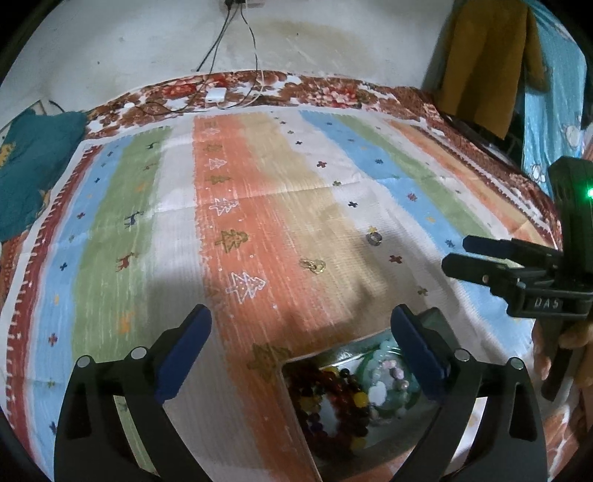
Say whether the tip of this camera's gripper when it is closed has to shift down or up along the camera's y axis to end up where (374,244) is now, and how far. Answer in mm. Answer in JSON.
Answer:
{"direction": "up", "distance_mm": 36}

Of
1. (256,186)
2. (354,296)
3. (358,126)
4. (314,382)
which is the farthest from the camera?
(358,126)

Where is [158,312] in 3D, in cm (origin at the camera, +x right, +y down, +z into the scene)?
(-14.4, 6.8, 19.0)

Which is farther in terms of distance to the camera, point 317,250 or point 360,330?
point 317,250

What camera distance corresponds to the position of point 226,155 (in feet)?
1.33

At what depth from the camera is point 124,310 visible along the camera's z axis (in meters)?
0.18

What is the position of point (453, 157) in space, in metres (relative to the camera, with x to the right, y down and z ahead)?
(0.563, -0.324, 0.656)

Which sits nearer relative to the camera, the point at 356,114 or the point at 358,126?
the point at 358,126

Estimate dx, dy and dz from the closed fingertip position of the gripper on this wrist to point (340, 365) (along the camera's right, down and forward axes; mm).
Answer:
(37, 74, 53)

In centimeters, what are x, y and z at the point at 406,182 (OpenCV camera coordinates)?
(21.8, -13.0, 42.4)

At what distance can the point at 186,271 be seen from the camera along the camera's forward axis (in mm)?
229

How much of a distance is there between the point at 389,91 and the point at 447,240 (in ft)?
3.23

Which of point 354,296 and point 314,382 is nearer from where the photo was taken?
point 314,382

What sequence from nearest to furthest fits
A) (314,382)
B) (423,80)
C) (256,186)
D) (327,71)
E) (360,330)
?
(314,382)
(360,330)
(256,186)
(327,71)
(423,80)

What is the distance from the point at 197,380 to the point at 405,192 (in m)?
0.44

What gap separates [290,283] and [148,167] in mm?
365

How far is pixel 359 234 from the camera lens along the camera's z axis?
30.6 centimetres

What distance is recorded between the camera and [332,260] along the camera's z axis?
0.883 feet

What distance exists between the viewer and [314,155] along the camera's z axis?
1.447ft

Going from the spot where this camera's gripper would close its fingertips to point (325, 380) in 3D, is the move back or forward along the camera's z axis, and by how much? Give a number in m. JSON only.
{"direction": "forward", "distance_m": 0.037}

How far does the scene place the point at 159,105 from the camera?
0.57 meters

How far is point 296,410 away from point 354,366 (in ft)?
0.22

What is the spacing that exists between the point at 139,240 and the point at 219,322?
163 mm

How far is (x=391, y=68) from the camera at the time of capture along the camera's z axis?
89.2cm

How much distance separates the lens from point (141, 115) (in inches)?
20.82

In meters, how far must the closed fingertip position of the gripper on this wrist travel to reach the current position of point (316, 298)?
0.11

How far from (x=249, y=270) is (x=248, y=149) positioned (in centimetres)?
29.5
